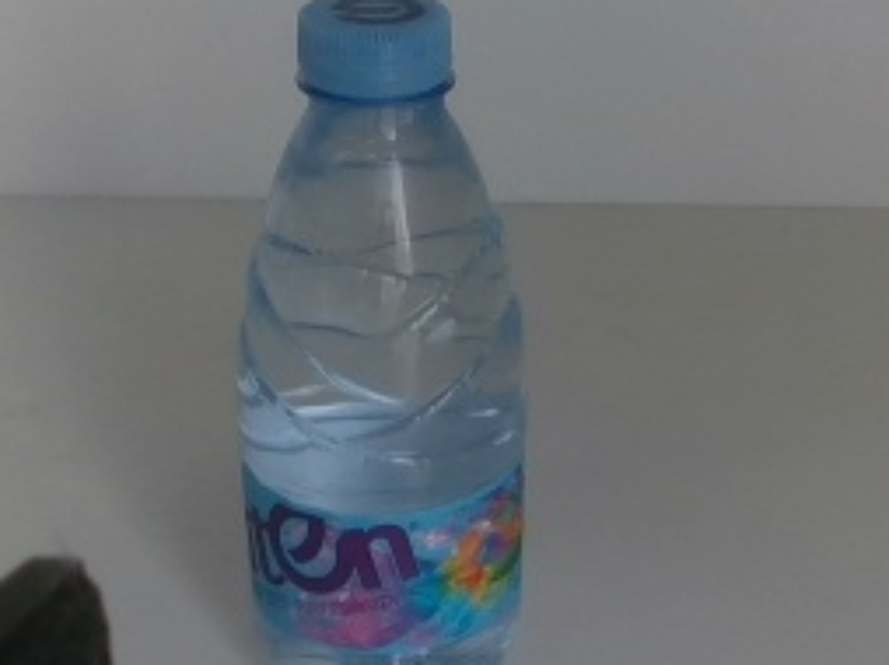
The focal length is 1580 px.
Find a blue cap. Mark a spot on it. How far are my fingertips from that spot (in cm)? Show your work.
Where the fingertips would meet: pixel (602, 660), depth ≈ 11.9 cm
Blue cap: pixel (369, 33), depth ≈ 31.9 cm
Ahead = object depth - fingertip depth = 31.9 - 11.9 = 20.0 cm
Right of the fingertips ≈ -3.6 cm
Down from the fingertips ≈ -7.3 cm
Straight-line distance = sqrt(ahead^2 + right^2 + down^2) = sqrt(20.0^2 + (-3.6)^2 + (-7.3)^2) = 21.6 cm
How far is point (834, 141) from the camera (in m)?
0.652
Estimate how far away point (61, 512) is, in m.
0.452
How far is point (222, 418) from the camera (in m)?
0.502
